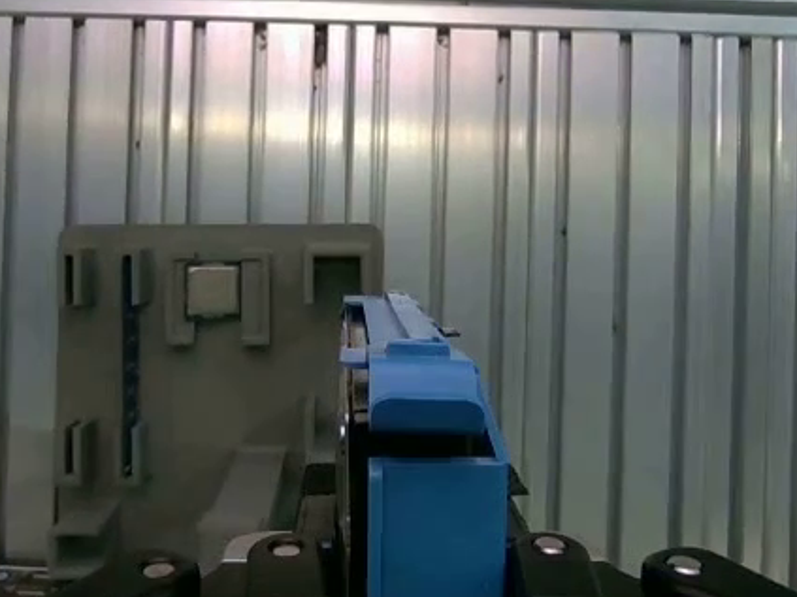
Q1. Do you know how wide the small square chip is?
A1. 34 millimetres

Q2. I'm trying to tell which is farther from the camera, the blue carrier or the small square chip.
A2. the small square chip

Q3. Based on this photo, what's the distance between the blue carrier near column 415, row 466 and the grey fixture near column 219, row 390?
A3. 384 millimetres

